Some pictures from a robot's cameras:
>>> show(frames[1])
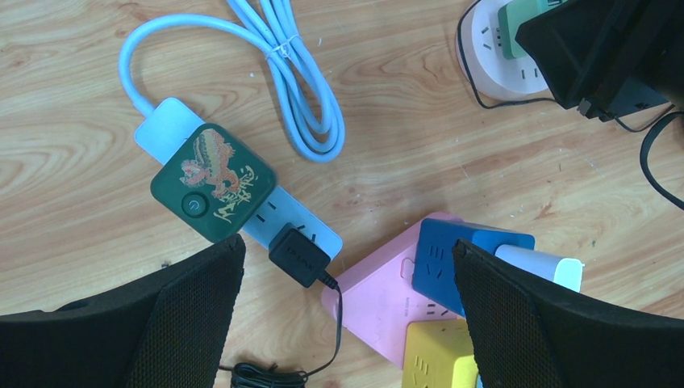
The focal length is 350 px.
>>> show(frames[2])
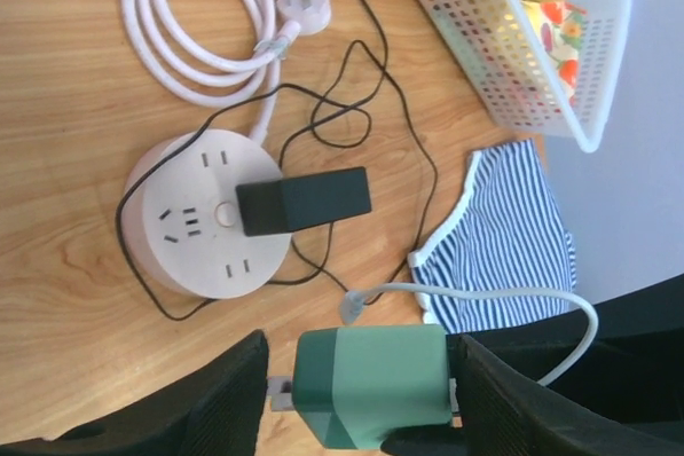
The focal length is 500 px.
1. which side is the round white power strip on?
Left.
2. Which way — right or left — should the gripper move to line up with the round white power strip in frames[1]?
Right.
